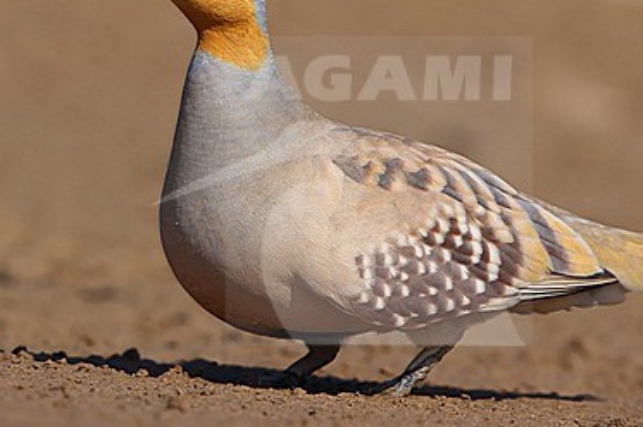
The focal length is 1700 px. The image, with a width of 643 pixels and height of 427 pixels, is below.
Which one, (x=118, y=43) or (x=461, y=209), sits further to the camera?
(x=118, y=43)

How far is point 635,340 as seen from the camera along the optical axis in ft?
32.7

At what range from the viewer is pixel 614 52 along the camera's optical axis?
17.4 meters

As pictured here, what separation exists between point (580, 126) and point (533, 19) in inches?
105

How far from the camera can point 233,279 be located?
6149 mm

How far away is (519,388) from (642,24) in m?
11.1

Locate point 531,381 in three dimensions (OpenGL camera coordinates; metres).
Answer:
(1.03, -0.82, -8.30)

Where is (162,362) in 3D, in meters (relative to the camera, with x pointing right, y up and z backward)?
(-0.72, -0.68, -7.77)

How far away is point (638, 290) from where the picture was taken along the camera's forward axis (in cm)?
702

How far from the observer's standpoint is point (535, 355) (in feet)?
30.3

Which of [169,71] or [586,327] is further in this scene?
[169,71]

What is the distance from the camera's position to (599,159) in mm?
14560

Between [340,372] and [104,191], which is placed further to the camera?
[104,191]

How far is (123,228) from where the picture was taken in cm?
1193

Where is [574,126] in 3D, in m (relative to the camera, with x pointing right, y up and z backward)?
(2.30, 0.79, -15.39)

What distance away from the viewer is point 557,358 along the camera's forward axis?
29.9ft

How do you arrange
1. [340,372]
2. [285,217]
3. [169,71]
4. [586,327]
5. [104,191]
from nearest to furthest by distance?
[285,217] → [340,372] → [586,327] → [104,191] → [169,71]

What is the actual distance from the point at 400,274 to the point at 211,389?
2.70ft

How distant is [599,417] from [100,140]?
25.8ft

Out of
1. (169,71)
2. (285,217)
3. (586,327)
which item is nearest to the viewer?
(285,217)

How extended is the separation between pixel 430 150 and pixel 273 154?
2.52 feet

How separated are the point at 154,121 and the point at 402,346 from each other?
5670 millimetres

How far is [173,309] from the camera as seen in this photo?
1005 cm
